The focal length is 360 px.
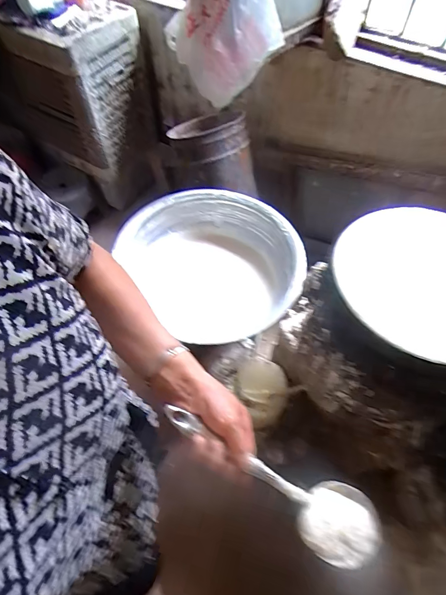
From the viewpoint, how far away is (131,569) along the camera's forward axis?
1.598 ft

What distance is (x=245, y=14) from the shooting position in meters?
1.064

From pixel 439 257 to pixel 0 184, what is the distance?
87.4 cm

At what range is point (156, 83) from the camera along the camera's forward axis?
209.8 cm

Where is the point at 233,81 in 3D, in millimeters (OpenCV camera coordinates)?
(33, -671, 1118)

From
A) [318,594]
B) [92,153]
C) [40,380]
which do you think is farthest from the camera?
[92,153]

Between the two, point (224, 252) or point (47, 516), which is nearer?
point (47, 516)

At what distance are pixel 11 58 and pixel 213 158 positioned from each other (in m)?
1.233

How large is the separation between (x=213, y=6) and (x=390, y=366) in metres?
1.135

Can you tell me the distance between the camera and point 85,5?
6.236 ft

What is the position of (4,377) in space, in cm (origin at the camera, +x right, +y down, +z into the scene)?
(-13.5, 4.9, 22.2)

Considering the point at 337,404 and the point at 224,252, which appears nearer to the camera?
the point at 337,404

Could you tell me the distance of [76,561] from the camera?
0.309m

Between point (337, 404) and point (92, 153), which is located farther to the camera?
point (92, 153)

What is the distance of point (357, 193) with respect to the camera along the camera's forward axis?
4.923 ft

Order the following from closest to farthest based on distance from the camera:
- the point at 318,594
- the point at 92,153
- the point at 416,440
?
the point at 416,440
the point at 318,594
the point at 92,153

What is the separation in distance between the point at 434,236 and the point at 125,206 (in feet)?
5.718

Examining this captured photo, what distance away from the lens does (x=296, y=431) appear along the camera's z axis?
4.343ft

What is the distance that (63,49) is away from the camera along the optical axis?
5.170 feet

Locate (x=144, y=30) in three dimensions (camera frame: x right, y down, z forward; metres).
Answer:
(-0.433, -1.475, 1.992)

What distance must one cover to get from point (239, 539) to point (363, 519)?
867 millimetres

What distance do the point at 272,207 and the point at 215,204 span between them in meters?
0.200

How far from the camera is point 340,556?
46.2 centimetres
